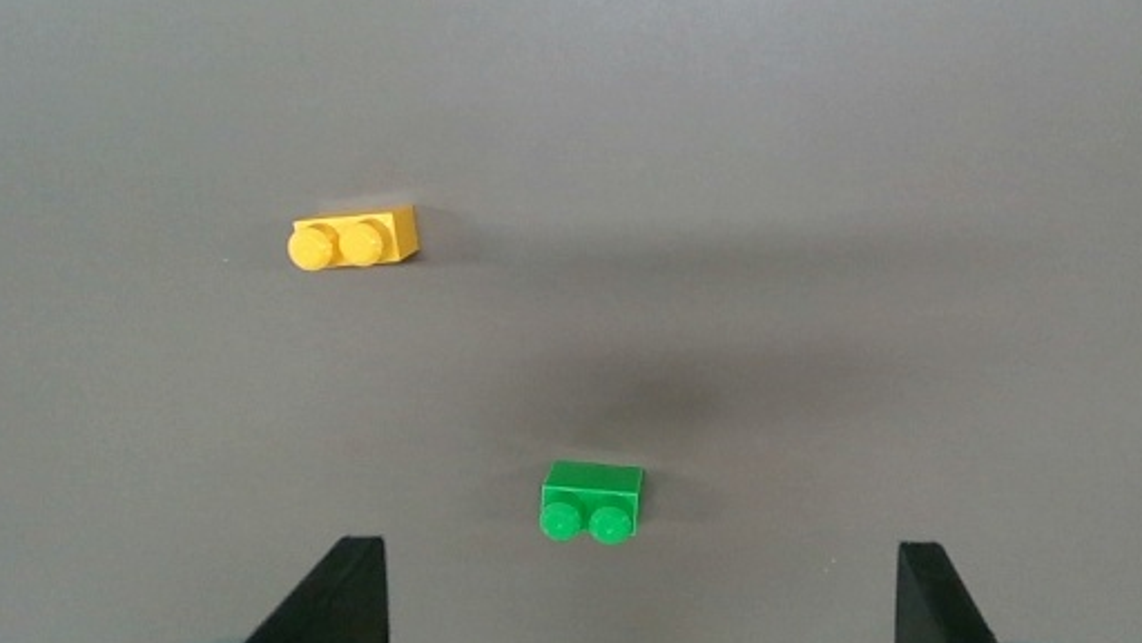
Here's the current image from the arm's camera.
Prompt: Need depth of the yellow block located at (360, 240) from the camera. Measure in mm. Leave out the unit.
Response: 516

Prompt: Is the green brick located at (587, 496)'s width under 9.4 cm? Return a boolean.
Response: True

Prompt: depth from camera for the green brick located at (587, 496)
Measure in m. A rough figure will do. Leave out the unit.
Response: 0.56

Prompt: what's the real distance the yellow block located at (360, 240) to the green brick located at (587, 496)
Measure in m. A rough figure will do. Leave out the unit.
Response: 0.22

